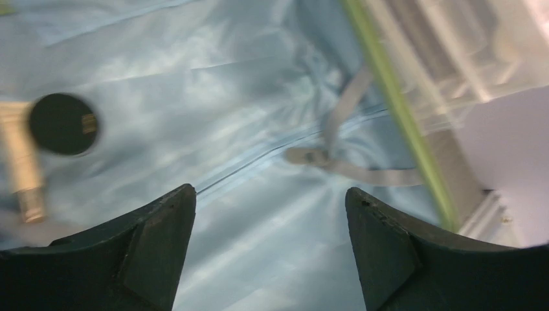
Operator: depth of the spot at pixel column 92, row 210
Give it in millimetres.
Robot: 277 millimetres.
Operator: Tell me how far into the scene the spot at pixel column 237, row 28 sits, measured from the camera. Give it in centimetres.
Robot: 37.4 centimetres.
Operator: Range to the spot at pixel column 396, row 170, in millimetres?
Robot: 379 millimetres.
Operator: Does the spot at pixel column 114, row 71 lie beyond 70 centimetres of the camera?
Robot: No.
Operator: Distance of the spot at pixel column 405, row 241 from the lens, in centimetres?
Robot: 8.1 centimetres.
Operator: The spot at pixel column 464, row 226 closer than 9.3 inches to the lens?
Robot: No.
